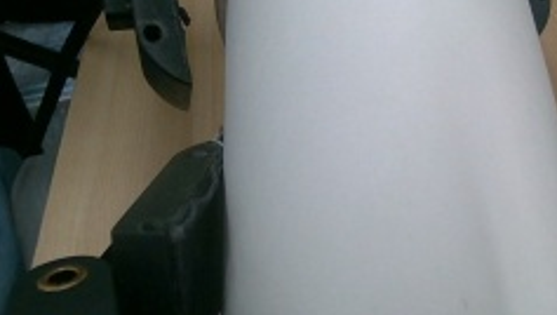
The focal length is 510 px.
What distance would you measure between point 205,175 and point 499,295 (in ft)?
0.155

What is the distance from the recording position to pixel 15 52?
1167 mm

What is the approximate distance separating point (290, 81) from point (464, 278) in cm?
3.9

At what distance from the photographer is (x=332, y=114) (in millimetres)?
73

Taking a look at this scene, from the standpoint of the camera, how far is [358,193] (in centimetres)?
6.8

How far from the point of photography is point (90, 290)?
0.066 m

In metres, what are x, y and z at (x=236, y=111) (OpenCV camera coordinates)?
(-0.007, -0.008, 0.088)

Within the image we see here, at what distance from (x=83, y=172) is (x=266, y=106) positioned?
9.50 inches

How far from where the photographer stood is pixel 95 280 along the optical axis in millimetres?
68

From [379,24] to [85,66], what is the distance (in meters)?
0.319

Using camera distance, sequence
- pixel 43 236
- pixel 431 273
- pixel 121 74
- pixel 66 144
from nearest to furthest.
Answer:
pixel 431 273 < pixel 43 236 < pixel 66 144 < pixel 121 74

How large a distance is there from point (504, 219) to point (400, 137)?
18mm

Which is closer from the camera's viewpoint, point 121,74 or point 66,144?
point 66,144

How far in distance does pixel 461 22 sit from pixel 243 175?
0.137ft

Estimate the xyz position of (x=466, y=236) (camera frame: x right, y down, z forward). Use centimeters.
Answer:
(2.4, 1.0, 6.3)

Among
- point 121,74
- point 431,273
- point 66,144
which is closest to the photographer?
point 431,273

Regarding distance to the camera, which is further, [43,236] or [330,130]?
[43,236]

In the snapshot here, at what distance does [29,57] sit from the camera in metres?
1.181

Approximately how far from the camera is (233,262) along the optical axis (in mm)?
78

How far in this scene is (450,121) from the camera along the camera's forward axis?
7.0cm

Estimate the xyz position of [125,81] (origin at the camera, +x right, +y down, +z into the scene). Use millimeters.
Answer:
(-96, -49, 341)

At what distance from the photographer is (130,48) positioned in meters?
0.360
